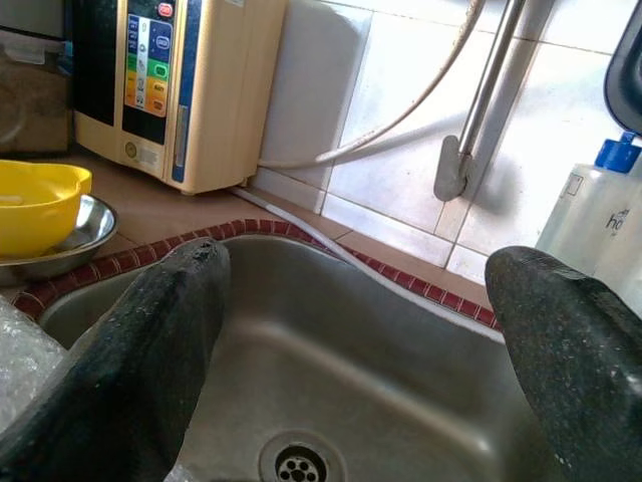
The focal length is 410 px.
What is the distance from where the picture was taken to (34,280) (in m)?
0.289

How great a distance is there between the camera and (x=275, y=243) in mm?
505

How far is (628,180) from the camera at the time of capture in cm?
36.7

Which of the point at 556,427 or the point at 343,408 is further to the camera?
the point at 343,408

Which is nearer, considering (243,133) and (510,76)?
(510,76)

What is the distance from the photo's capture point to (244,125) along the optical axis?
51.9 cm

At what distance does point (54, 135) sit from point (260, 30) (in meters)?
0.294

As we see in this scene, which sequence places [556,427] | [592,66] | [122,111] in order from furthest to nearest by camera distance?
[122,111]
[592,66]
[556,427]

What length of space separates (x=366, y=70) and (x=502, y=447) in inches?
18.22

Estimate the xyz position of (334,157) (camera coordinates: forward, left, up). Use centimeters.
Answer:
(54.5, -2.3, 10.6)

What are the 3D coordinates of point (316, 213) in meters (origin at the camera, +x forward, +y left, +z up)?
(0.584, 0.002, 0.031)

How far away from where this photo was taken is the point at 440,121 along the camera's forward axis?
1.583 feet

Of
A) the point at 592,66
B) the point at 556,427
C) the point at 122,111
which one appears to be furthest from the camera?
the point at 122,111

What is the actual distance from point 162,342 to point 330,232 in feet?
1.557

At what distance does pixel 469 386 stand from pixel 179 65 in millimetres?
473

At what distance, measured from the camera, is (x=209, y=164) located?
48.3cm

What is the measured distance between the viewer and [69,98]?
0.514 meters

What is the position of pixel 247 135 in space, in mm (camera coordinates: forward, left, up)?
(536, 95, 134)

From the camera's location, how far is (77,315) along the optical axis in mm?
319

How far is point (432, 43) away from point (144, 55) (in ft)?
1.096

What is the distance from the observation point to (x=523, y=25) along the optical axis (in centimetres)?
42.7

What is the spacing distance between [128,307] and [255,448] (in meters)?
0.393
